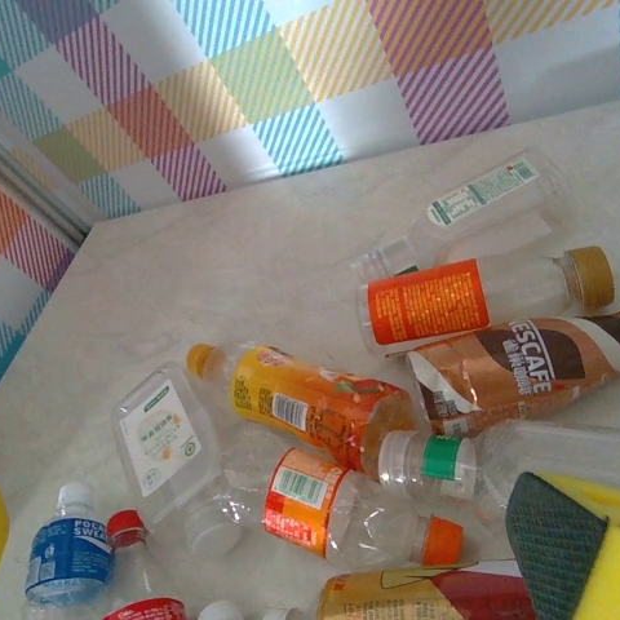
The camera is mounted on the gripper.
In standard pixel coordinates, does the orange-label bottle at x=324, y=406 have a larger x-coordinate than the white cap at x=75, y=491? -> yes
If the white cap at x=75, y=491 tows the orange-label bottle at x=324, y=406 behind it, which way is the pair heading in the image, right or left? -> left
